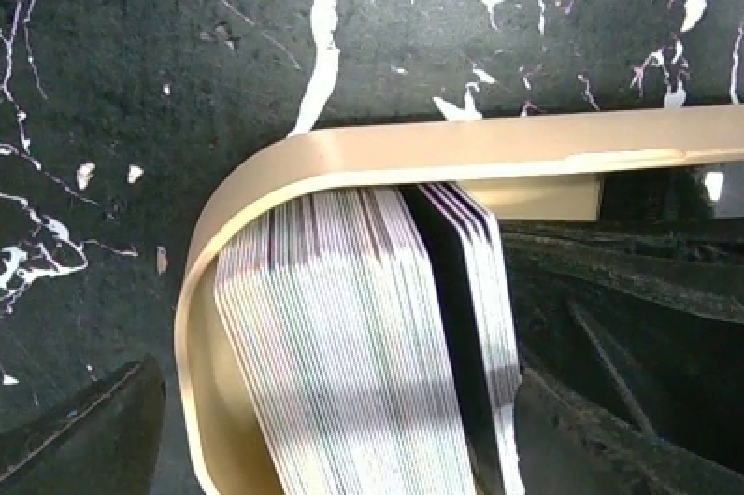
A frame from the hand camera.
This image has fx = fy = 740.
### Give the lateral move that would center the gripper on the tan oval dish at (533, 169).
right 3.8 centimeters

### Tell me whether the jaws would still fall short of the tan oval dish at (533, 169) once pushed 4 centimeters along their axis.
no

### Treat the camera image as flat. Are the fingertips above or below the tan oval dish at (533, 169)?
below

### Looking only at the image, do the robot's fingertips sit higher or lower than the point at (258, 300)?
lower

